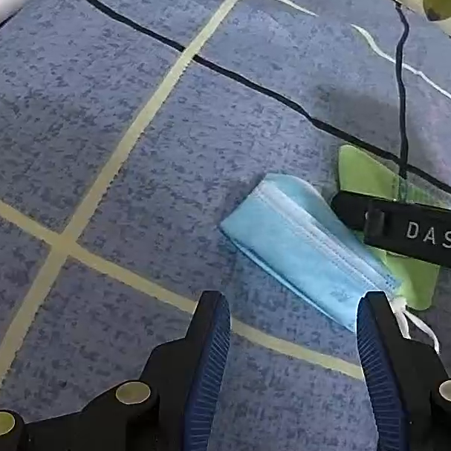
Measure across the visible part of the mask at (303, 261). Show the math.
True size ~ 4.1 cm
Edges: (282, 284), (341, 223)
Size in the image = sqrt((341 - 282)**2 + (284 - 223)**2) = 85 px
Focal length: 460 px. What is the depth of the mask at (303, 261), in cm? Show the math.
Depth = focal length * true size / size in the image = 460 * 4.1 / 85 = 22.2 cm
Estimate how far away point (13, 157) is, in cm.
18.2
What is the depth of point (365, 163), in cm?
28.0
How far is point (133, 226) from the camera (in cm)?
19.4
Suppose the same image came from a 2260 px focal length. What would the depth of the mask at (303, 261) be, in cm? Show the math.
Depth = focal length * true size / size in the image = 2260 * 4.1 / 85 = 109.0 cm
